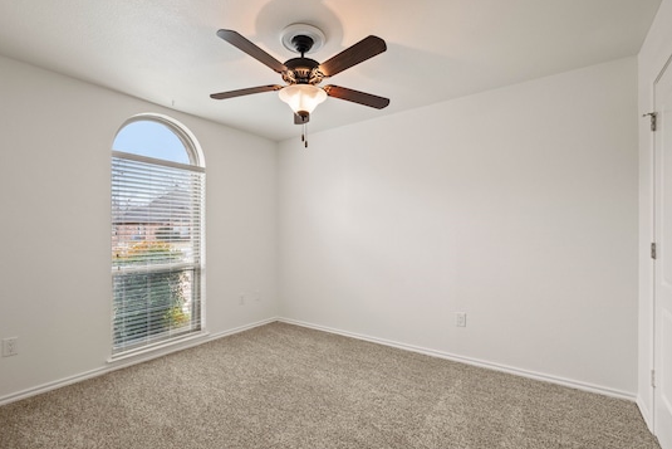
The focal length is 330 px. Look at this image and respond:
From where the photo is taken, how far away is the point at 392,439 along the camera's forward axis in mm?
1891

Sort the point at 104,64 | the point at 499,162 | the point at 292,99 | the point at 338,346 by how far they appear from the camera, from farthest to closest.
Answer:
the point at 338,346 > the point at 499,162 > the point at 104,64 > the point at 292,99

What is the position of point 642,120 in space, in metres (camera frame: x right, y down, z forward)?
(1.96, -0.67, 2.20)

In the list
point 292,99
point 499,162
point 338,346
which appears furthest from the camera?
point 338,346

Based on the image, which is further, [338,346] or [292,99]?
[338,346]

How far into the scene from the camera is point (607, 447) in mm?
1830

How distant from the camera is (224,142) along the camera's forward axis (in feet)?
12.5

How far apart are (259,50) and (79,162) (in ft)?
6.61

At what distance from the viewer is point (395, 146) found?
349cm

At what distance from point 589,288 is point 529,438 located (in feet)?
4.08

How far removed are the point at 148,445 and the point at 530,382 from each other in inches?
106

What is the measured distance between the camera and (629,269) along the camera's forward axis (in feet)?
7.81

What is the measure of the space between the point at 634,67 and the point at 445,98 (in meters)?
1.30

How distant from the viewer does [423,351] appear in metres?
3.24

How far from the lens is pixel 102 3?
5.84 ft

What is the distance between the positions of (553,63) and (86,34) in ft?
10.3

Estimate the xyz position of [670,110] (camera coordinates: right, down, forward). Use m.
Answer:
(1.71, -0.58, 1.76)

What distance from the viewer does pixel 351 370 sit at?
2848 mm

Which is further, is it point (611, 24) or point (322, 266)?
point (322, 266)

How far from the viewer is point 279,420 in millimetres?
2072

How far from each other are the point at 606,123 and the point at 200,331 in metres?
4.04

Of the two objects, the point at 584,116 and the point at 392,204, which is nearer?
the point at 584,116

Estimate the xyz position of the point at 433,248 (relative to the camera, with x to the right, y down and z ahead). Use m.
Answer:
(0.94, 0.23, 3.22)
